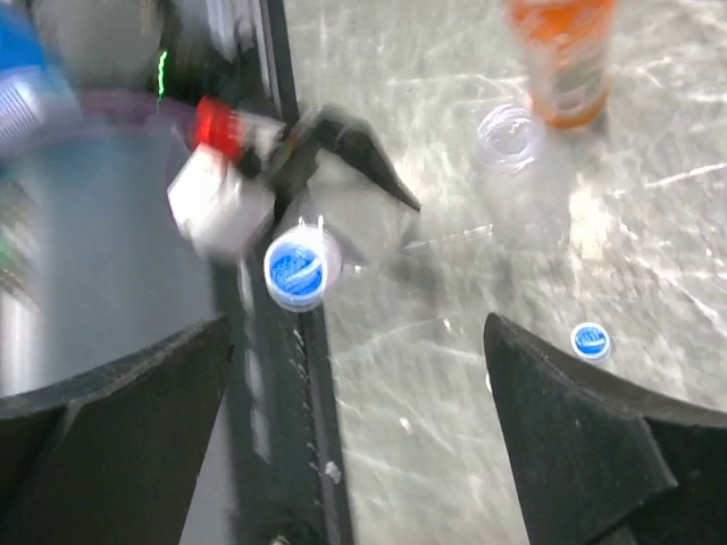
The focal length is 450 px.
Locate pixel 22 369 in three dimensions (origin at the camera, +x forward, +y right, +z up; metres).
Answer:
(0.691, -0.548, -0.156)

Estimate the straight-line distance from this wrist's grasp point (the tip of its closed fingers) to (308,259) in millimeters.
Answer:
51

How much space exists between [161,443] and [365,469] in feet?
1.27

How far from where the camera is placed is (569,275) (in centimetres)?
40.4

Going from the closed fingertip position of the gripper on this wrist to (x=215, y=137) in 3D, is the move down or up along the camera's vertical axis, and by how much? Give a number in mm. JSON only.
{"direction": "up", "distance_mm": 77}

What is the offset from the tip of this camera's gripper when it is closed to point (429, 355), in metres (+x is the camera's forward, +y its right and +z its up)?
(0.293, 0.063, -0.067)

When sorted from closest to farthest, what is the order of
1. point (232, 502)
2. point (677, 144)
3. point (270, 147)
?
point (270, 147) < point (677, 144) < point (232, 502)

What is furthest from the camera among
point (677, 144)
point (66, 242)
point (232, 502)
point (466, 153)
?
point (66, 242)

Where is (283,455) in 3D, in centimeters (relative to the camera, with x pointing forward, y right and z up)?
(48.7, -9.7, -20.4)

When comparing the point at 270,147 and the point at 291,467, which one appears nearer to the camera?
the point at 270,147

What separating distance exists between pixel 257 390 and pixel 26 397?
451 mm

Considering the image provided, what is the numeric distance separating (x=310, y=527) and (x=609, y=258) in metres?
0.40

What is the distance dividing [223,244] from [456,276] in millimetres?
270

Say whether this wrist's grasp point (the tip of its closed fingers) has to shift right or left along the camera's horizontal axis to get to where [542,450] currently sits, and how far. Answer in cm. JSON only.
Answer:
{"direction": "right", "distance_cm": 4.3}

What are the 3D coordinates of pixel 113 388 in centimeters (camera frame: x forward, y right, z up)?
(8.4, -4.9, -2.3)

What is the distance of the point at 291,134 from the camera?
256 mm

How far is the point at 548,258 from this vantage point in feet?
1.35

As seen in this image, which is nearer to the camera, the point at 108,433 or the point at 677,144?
the point at 108,433

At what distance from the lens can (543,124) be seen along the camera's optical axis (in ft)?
1.42

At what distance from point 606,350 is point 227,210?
0.33 metres

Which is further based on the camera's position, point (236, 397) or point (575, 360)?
point (236, 397)

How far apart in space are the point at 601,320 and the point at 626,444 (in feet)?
1.19

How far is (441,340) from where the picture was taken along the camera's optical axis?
0.44 meters

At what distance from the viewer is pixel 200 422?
0.12m

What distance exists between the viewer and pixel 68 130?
2.436 ft

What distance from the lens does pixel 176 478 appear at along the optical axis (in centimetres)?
10.9

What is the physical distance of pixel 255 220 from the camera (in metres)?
0.23
